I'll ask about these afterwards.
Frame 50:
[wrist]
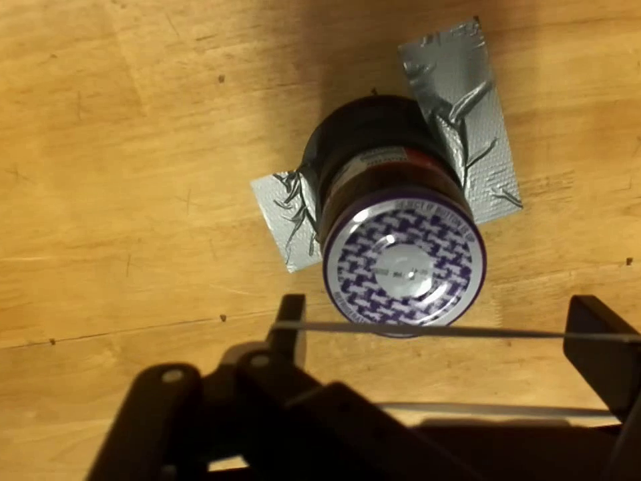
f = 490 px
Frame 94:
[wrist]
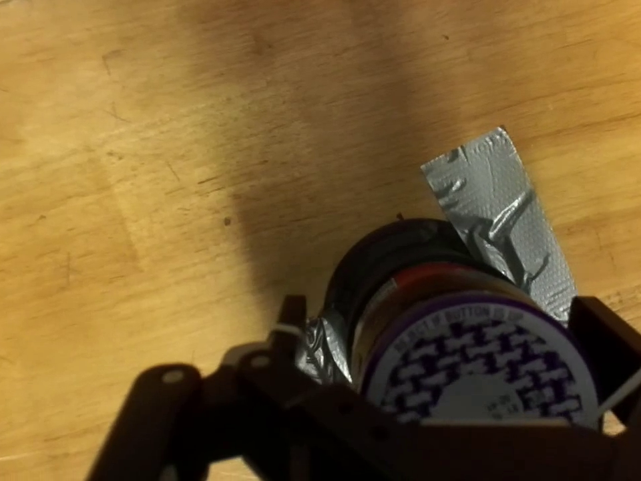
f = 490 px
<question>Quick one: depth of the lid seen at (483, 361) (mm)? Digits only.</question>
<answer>128</answer>
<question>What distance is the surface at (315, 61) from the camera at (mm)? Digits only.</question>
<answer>246</answer>
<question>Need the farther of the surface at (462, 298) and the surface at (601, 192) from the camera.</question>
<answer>surface at (601, 192)</answer>
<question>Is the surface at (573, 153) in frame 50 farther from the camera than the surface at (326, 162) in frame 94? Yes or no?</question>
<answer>yes</answer>
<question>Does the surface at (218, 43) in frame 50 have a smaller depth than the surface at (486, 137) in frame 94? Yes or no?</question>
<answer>no</answer>
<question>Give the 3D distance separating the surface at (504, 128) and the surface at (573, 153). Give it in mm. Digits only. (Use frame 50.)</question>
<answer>47</answer>
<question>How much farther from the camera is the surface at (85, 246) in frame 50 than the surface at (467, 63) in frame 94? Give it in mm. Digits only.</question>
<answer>104</answer>
